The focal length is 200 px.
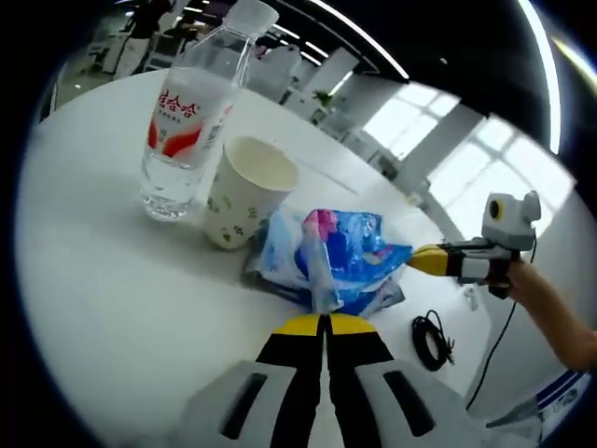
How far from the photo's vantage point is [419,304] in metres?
0.329

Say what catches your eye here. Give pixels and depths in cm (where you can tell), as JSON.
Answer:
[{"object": "paper cup", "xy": [244, 192], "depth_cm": 11.6}, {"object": "white round table", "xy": [111, 281]}, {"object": "clear water bottle", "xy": [191, 112]}, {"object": "blue tissue pack", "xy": [340, 252], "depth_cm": 16.0}, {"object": "coiled black cable", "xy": [430, 341]}]

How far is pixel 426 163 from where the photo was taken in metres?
2.555

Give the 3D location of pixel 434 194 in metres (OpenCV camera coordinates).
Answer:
(1.630, -0.488, 2.385)

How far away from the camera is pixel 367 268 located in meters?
0.169

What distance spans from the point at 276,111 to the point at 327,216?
0.699m

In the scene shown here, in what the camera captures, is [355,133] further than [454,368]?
Yes

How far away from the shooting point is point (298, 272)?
188 mm

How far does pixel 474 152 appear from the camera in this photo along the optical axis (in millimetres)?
1937

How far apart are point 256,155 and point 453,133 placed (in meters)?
3.271

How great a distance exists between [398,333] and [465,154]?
2.933 m

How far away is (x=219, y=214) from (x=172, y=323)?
8.6 cm

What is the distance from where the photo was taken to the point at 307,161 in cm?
44.9

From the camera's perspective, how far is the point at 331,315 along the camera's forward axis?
0.101m

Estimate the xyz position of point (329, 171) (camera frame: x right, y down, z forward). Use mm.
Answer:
(34, -154, 507)

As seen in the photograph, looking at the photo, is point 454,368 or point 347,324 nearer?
point 347,324

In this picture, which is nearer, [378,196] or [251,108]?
[251,108]

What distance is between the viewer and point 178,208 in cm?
13.4
